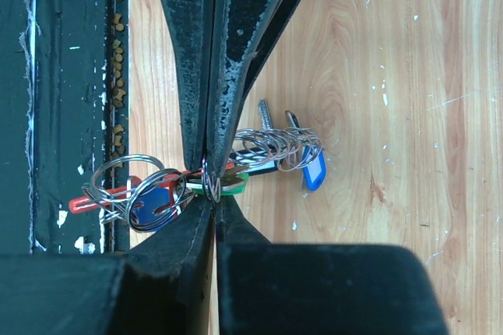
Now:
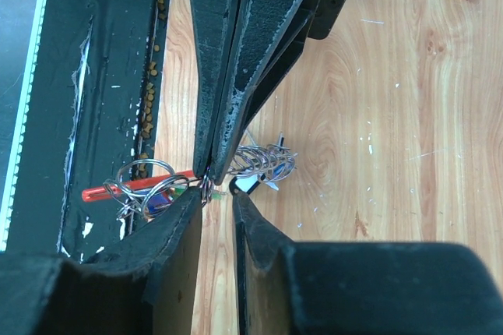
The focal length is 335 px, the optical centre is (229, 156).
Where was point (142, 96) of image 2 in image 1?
[107, 57]
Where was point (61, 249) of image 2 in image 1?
[35, 243]
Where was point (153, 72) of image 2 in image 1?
[119, 26]
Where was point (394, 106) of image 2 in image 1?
[412, 44]
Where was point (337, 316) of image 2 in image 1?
on the gripper
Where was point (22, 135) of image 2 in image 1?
out of view
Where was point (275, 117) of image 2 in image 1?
[268, 68]
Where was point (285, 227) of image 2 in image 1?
[288, 199]
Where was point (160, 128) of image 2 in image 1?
[132, 93]
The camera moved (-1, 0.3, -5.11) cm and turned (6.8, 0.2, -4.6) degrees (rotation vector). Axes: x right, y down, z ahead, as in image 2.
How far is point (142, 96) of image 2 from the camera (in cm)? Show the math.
In image 1: (107, 57)
Lens distortion: small
Corrected for the turn = (107, 57) rotated by (-6.8, -0.2, 4.6) degrees = (116, 90)
Shift in x = 116 - 142 = -26 px
Pixels from centre = 116 - 229 = -113 px
Depth = (focal length · move right - pixels from centre · move ahead) / shift = (335 · (-1) - (-113) · (-5.11)) / (-26) = (-335 - 577.43) / (-26) = -912.43 / (-26) = 35.1 cm
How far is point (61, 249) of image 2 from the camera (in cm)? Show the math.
In image 1: (35, 243)
Lens distortion: small
Corrected for the turn = (35, 243) rotated by (-6.8, -0.2, 4.6) degrees = (18, 270)
Shift in x = 18 - 61 = -43 px
Pixels from centre = 18 - 229 = -211 px
Depth = (focal length · move right - pixels from centre · move ahead) / shift = (335 · (-1) - (-211) · (-5.11)) / (-43) = (-335 - 1078.21) / (-43) = -1413.21 / (-43) = 32.9 cm
